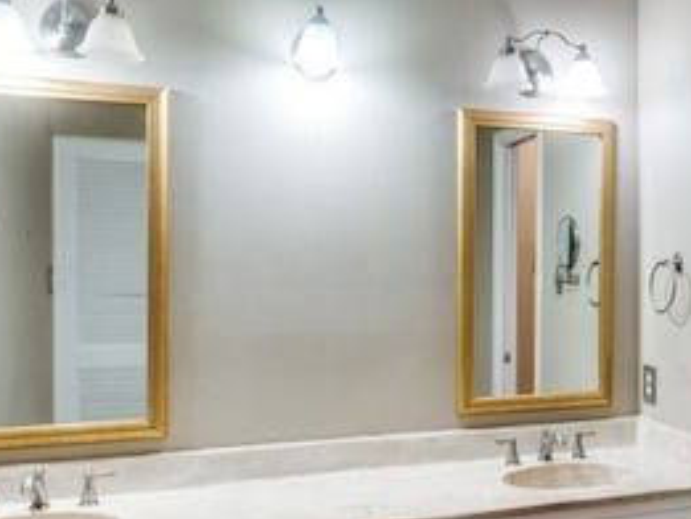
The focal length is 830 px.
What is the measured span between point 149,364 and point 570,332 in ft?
4.34

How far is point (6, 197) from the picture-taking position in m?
2.48

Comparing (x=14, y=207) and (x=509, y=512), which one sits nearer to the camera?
(x=509, y=512)

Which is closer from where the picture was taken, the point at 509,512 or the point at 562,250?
the point at 509,512

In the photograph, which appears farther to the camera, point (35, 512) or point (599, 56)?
point (599, 56)

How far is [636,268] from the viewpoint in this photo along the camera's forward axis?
275 cm

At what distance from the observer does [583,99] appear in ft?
8.99

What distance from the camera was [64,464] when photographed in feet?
7.98

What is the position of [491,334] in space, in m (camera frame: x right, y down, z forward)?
(0.49, 0.25, 2.68)

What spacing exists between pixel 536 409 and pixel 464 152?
0.88m

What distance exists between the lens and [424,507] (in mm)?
2139

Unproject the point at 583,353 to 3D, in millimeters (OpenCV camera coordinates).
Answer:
(822, 323, 2729)

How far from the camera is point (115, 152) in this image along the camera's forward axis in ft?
8.29

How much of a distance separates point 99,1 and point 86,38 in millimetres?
180

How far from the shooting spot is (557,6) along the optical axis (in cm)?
276

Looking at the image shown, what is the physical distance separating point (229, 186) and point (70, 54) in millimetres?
523

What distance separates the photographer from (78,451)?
96.7 inches

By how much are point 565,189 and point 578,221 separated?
0.12 meters

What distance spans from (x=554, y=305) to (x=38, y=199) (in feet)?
5.14

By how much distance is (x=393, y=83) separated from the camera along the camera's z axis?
266 cm

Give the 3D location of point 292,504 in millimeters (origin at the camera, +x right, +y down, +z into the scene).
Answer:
(-128, 658, 2246)
